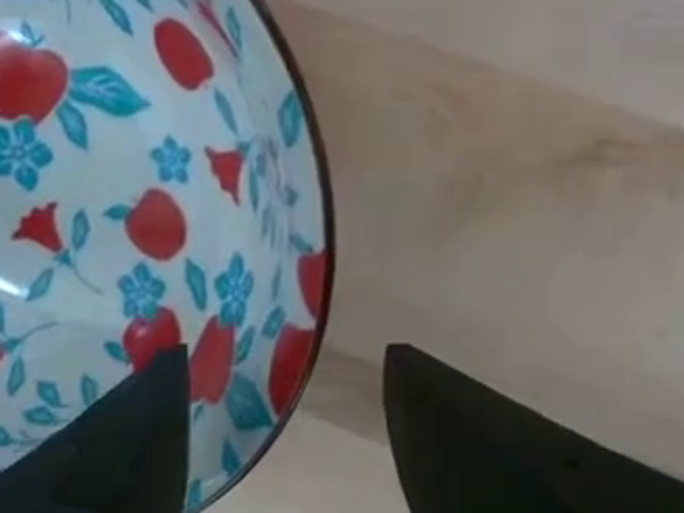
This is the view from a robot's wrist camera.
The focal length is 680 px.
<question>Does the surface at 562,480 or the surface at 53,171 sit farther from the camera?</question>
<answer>surface at 53,171</answer>
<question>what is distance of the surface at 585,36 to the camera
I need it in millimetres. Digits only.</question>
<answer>132</answer>
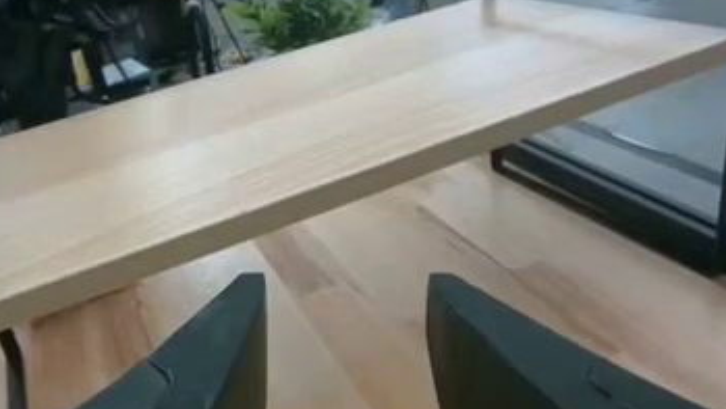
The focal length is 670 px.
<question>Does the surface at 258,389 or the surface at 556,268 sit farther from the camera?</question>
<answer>surface at 556,268</answer>
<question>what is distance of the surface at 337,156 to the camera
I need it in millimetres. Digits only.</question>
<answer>285</answer>
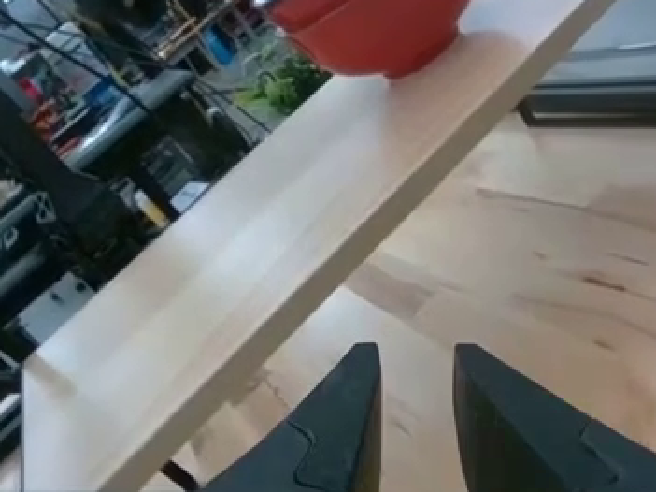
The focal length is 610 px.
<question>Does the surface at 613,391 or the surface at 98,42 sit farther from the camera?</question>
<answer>surface at 98,42</answer>
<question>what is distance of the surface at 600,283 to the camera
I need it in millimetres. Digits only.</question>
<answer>332</answer>
